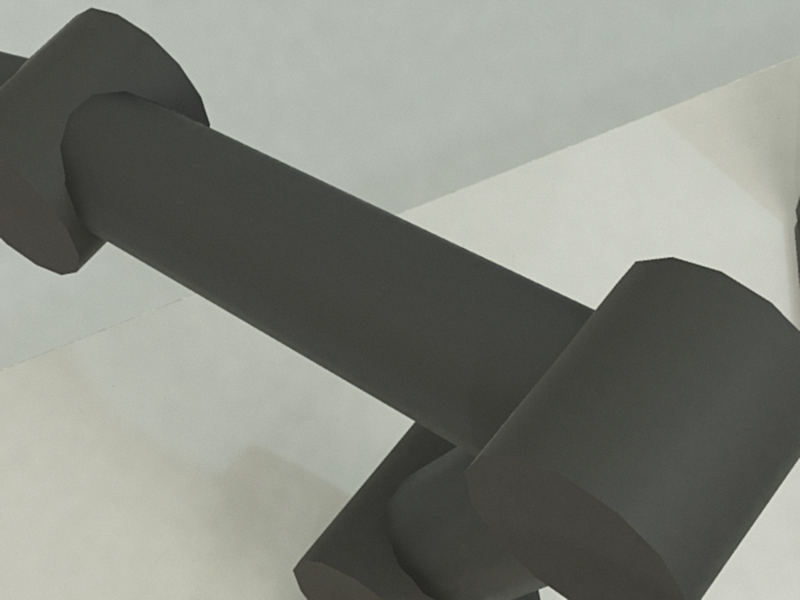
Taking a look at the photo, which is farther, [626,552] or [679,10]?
[679,10]

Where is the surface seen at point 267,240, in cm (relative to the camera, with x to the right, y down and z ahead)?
(-5.2, -2.3, 70.0)

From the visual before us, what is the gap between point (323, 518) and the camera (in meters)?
0.924

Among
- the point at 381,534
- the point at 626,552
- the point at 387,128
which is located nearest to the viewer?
the point at 626,552

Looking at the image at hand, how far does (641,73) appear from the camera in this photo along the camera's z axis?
6.533 ft

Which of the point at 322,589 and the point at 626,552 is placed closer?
the point at 626,552

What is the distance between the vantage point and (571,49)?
2005 mm

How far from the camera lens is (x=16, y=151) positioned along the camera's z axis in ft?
2.595

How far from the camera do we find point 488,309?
0.627 meters

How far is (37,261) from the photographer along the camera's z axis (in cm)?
85.6

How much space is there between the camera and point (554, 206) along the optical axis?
3.371 feet

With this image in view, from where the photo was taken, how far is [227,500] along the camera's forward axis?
0.928m

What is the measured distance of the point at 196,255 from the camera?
729 mm

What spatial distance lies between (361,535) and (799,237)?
37.1cm

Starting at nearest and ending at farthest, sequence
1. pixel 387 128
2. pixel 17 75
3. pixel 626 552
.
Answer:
pixel 626 552 → pixel 17 75 → pixel 387 128

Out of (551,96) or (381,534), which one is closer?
(381,534)

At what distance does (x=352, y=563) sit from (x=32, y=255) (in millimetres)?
227

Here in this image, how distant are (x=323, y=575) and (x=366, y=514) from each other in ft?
0.106

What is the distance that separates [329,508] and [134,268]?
0.955 meters

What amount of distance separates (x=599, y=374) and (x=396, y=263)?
114 millimetres

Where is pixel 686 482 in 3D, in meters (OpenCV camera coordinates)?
(0.090, 0.057, 0.557)

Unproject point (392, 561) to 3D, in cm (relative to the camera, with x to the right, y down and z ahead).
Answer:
(-0.3, 11.1, 75.5)

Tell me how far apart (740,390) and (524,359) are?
2.98 inches
